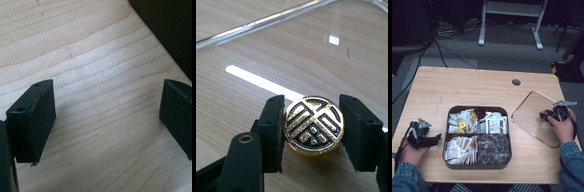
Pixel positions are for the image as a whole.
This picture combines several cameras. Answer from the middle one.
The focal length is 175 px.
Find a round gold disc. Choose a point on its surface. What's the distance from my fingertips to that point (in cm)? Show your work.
Where the fingertips would meet: at (310, 106), depth ≈ 11.2 cm
Round gold disc: at (314, 123), depth ≈ 7.7 cm
Ahead = object depth - fingertip depth = 7.7 - 11.2 = -3.5 cm
Right of the fingertips ≈ -0.1 cm
Down from the fingertips ≈ 0.6 cm
Straight-line distance = √(ahead² + right² + down²) = √((-3.5)² + (-0.1)² + 0.6²) = 3.6 cm
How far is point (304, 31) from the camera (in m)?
0.166
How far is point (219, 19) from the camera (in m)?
0.182
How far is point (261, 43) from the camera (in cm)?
16.1
